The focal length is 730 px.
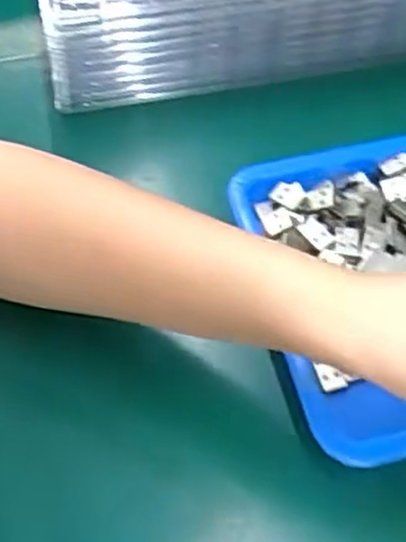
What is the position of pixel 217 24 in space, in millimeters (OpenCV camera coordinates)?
(9, -159, 453)

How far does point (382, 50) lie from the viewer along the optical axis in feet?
1.625

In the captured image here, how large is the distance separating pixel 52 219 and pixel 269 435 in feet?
0.484

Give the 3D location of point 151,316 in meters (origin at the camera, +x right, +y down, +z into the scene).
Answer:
(-0.022, 0.018, 0.316)

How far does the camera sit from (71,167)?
0.335 m

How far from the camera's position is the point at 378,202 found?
397 millimetres

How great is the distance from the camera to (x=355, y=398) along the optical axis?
0.357m

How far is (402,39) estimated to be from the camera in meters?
0.490

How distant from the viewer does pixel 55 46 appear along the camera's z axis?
0.440 m

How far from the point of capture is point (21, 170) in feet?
1.098

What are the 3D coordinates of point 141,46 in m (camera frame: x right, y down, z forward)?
(-0.040, -0.145, 0.455)

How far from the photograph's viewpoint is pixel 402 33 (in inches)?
19.10

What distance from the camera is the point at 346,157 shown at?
0.418 meters
